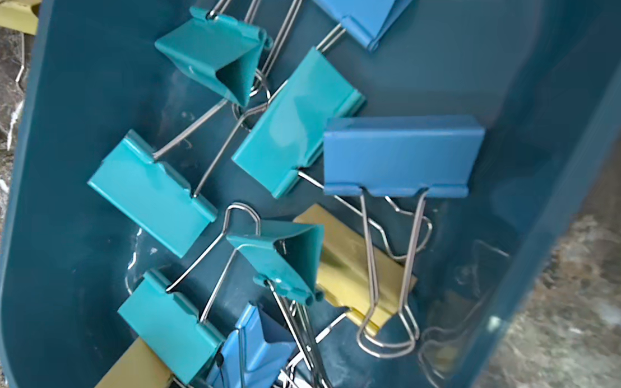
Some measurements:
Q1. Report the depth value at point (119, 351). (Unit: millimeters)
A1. about 178 mm

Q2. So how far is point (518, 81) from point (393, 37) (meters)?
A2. about 0.046 m

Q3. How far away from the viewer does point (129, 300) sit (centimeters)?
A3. about 17.4 cm

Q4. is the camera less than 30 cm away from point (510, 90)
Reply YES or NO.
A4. YES

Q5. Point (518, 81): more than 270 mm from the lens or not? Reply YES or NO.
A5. NO

